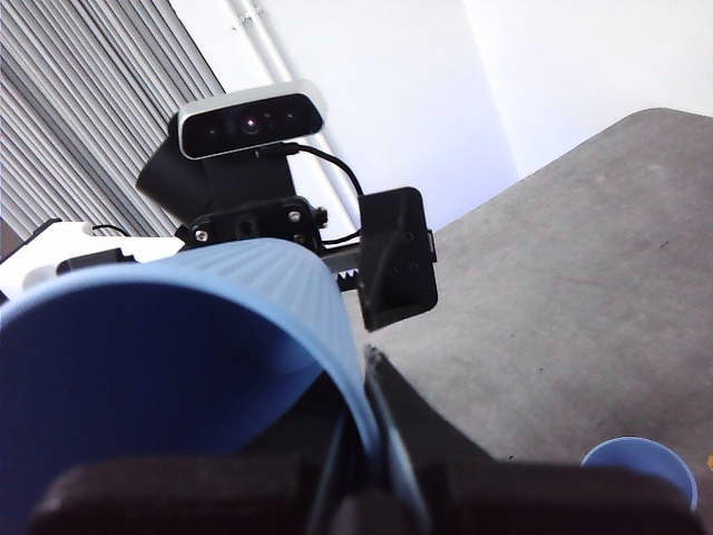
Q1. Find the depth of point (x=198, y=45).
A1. I'd say 132.6 cm.

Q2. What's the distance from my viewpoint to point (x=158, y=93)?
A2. Maybe 134.3 cm.

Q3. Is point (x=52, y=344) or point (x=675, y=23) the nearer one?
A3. Point (x=52, y=344) is nearer the lens.

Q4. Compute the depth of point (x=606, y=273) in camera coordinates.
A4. Approximately 70.7 cm.

